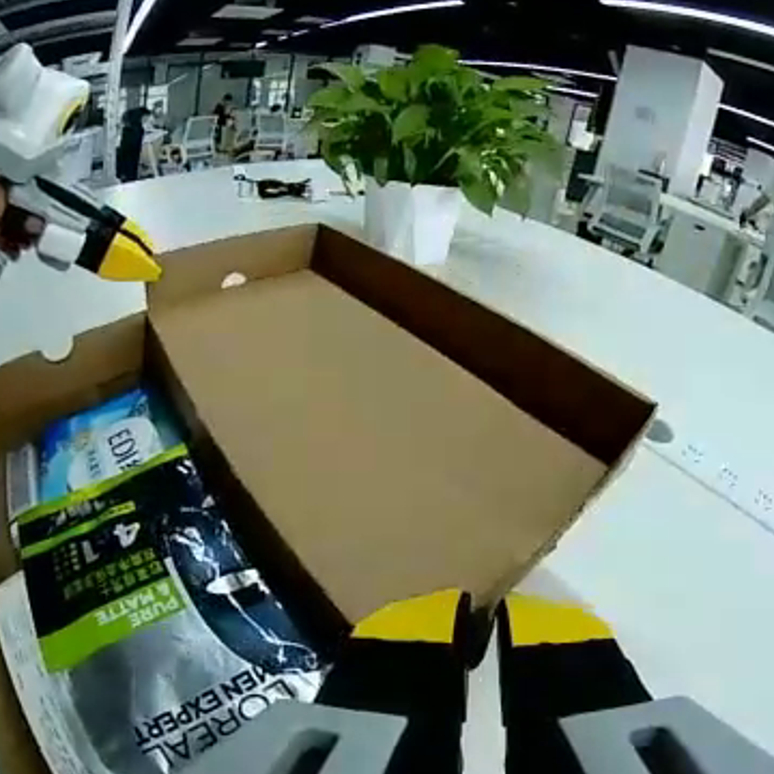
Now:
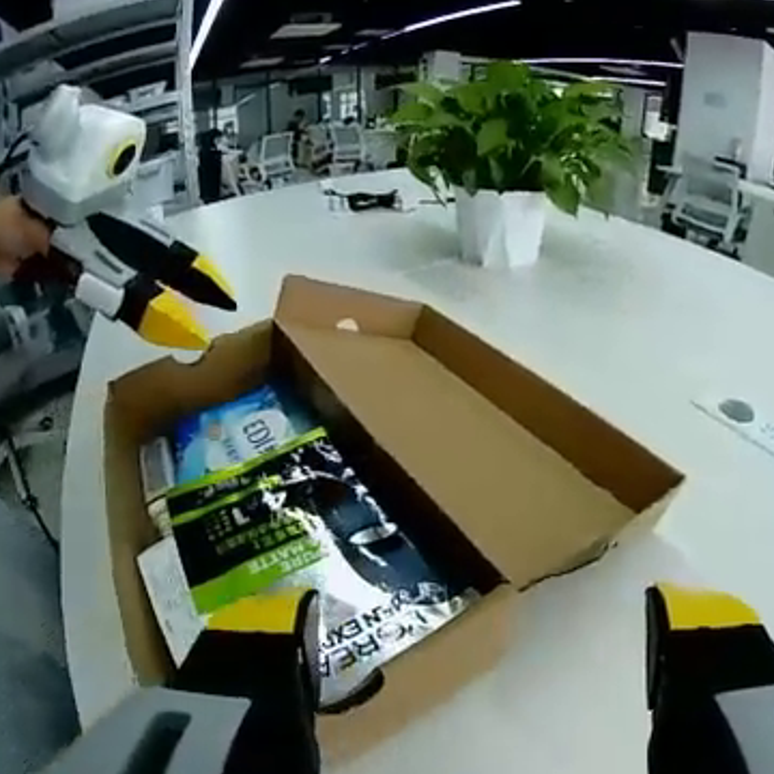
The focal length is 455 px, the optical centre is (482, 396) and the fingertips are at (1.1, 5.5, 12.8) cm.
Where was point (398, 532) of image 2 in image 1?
[259, 580]
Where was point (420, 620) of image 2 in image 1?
[287, 693]
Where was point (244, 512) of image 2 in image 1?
[93, 547]
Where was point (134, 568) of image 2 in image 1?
out of view
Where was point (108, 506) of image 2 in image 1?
out of view
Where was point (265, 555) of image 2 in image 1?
[113, 604]
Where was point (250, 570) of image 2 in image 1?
[98, 621]
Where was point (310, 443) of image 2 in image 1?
[171, 463]
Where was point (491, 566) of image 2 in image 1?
[343, 620]
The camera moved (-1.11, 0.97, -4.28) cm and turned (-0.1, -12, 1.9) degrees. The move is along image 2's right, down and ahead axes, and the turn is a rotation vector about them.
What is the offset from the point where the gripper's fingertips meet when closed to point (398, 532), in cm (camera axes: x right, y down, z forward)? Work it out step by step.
In image 1: (259, 580)
Lens distortion: too large to triangulate
Estimated depth: about 21.9 cm
Right of the camera: about -4.2 cm
Down from the camera: about 6.8 cm
From the fingertips = (right, down, depth) - fingertips = (-4.2, 6.8, 21.9) - (1.1, 5.5, 12.8) = (-5.3, 1.3, 9.1) cm
Between the fingers? no
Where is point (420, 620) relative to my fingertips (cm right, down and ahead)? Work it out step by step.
In image 1: (287, 693)
Lens distortion: too large to triangulate
Estimated depth: about 17.9 cm
Right of the camera: about -2.7 cm
Down from the camera: about 9.7 cm
From the fingertips = (right, down, depth) - fingertips = (-2.7, 9.7, 17.9) - (1.1, 5.5, 12.8) = (-3.8, 4.2, 5.1) cm
Between the fingers? no
